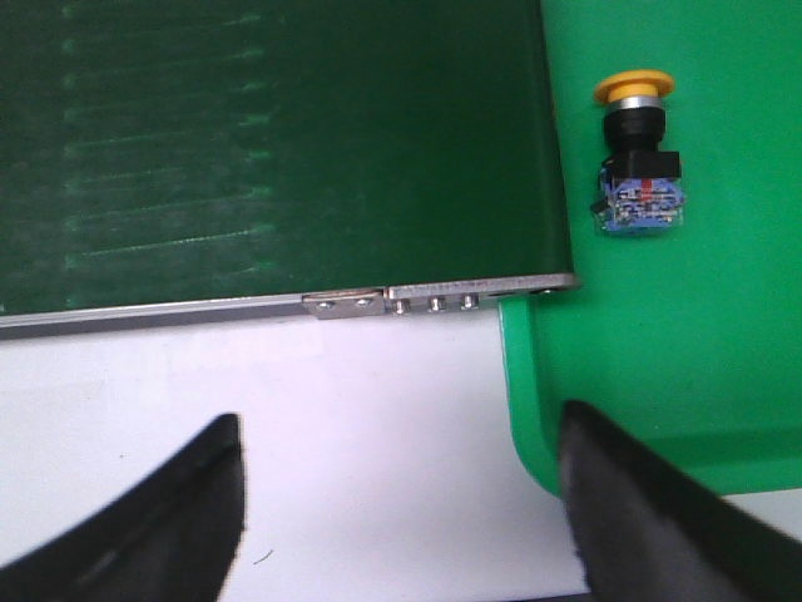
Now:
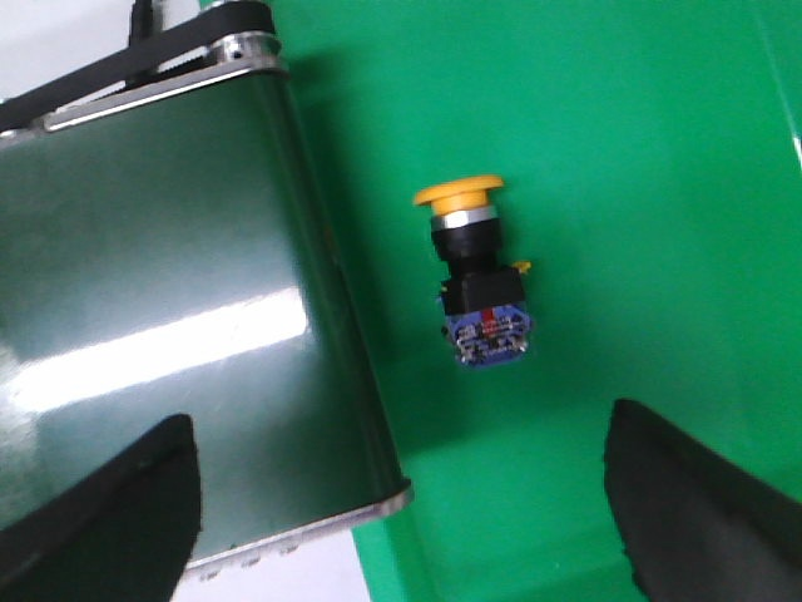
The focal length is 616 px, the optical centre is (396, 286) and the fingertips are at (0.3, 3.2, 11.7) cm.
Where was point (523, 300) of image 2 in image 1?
[679, 178]
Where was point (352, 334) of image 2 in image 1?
[554, 146]
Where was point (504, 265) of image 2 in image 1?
[664, 151]
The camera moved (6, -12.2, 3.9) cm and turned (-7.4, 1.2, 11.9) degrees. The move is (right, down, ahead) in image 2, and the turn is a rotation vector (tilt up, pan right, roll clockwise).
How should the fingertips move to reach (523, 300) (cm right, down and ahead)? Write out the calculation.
In image 1: (679, 178)
Lens distortion: small
Without the rotation = (679, 178) rotated by (7.4, -1.2, -11.9) degrees = (637, 38)
Parallax in y = 38 − 300 = -262 px
Pixels from centre = 38 − 286 = -248 px
Depth = (focal length × move down − pixels from centre × move ahead) / parallax = (616 × (-12.2) − (-248) × 3.9) / (-262) = (-7515.2 − (-967.2)) / (-262) = -6548 / (-262) = 25.0 cm
Right of the camera = (x − centre x) × depth / focal length = (523 − 396) × 25.0 / 616 = 5.2 cm
Down from the camera = (y − centre y) × depth / focal length = (300 − 286) × 25.0 / 616 = 0.6 cm
Offset = (right, down, depth) − fingertips = (5.2, 0.6, 25.0) − (0.3, 3.2, 11.7) = (4.9, -2.6, 13.3) cm
Would the fingertips close on that exact spot? no
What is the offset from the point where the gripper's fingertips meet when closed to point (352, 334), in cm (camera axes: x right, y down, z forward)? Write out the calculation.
In image 1: (554, 146)
Lens distortion: small
Without the rotation = (554, 146) rotated by (7.4, -1.2, -11.9) degrees = (505, 31)
Parallax in y = 31 − 334 = -303 px
Pixels from centre = 31 − 286 = -255 px
Depth = (focal length × move down − pixels from centre × move ahead) / parallax = (616 × (-12.2) − (-255) × 3.9) / (-303) = (-7515.2 − (-994.5)) / (-303) = -6520.7 / (-303) = 21.5 cm
Right of the camera = (x − centre x) × depth / focal length = (352 − 396) × 21.5 / 616 = -1.5 cm
Down from the camera = (y − centre y) × depth / focal length = (334 − 286) × 21.5 / 616 = 1.7 cm
Offset = (right, down, depth) − fingertips = (-1.5, 1.7, 21.5) − (0.3, 3.2, 11.7) = (-1.8, -1.5, 9.8) cm
Would the fingertips close on that exact spot? no
